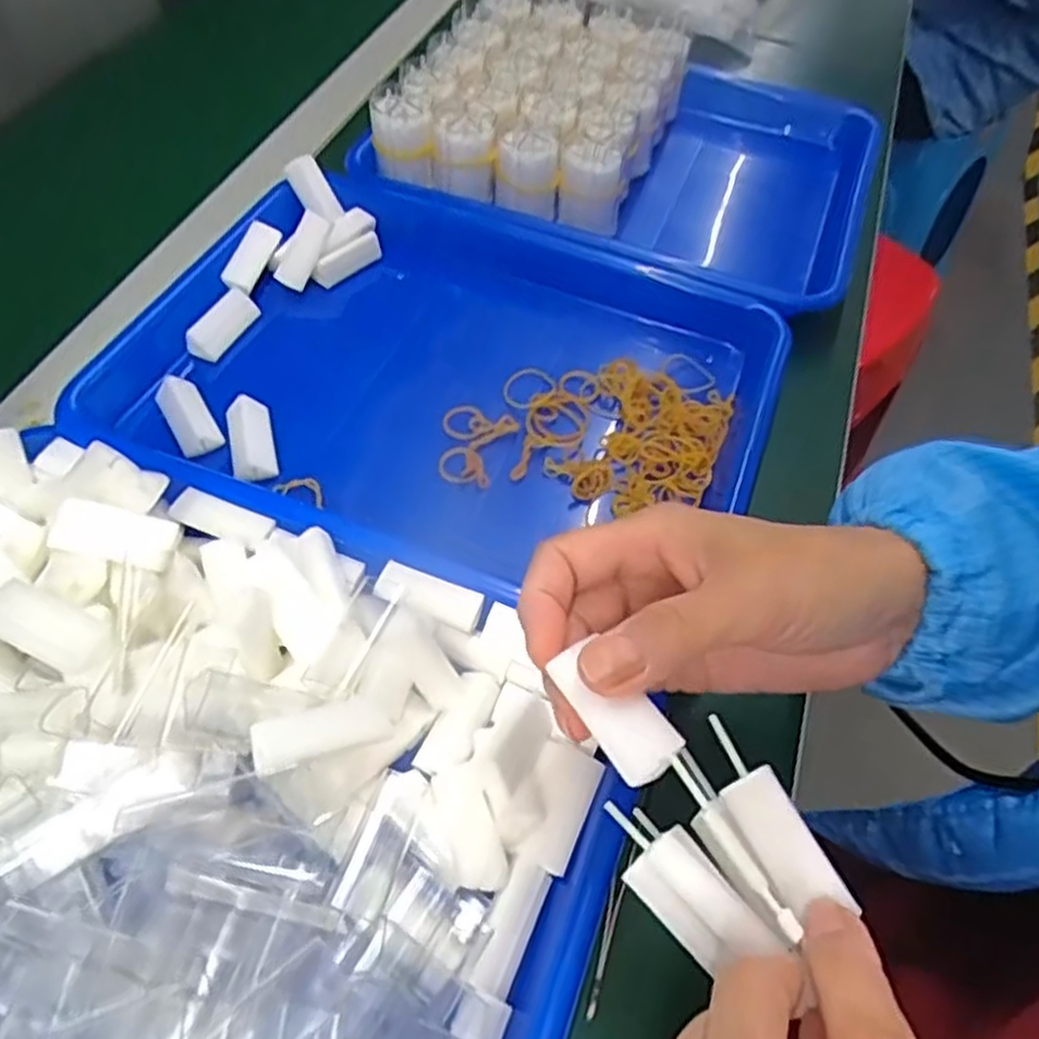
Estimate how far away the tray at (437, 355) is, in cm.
43.6
